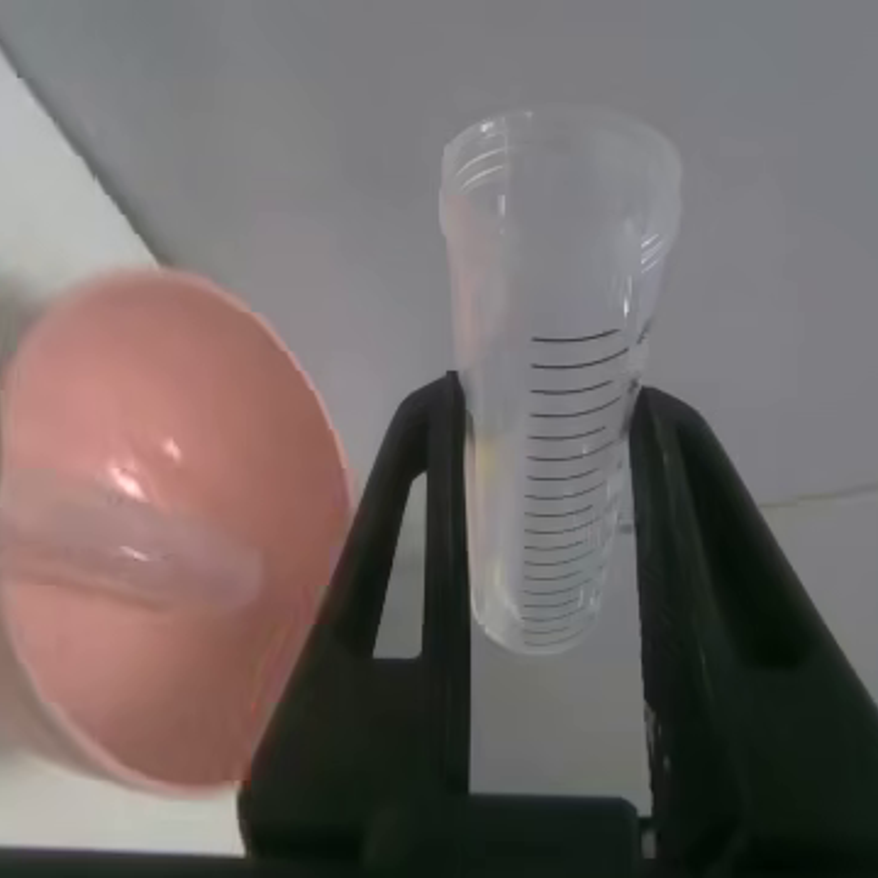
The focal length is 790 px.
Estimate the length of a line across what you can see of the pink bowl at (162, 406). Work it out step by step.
Physical size ≈ 14.0 cm
Opposite edges: (85, 771), (223, 291)
Size in the image = sqrt((223 - 85)^2 + (771 - 291)^2) = 499 px
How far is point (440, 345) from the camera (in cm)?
34.7
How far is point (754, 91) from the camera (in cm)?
25.8
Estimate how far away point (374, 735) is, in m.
0.073
